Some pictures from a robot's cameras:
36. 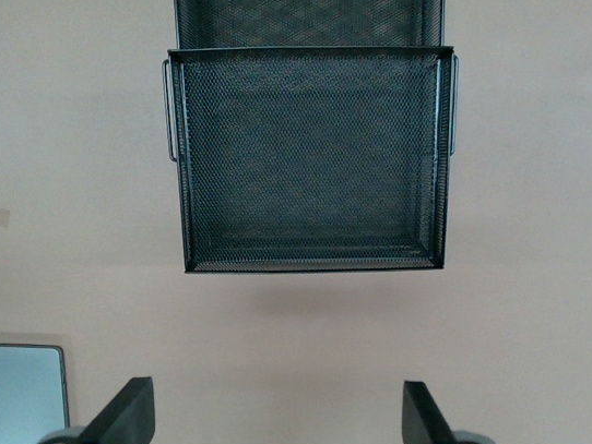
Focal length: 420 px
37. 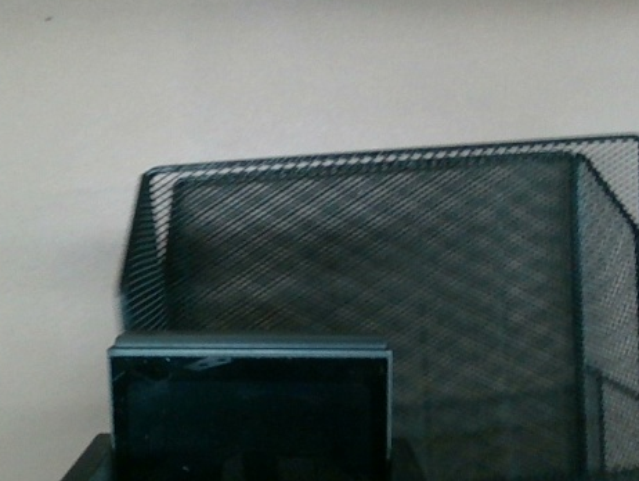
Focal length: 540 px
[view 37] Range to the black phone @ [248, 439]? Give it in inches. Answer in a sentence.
Measured from the camera, the black phone @ [248, 439] is 5.5 inches away.

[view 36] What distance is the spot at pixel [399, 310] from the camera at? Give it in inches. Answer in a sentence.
The depth at the spot at pixel [399, 310] is 22.2 inches.

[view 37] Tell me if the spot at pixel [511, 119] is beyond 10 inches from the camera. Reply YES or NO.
YES

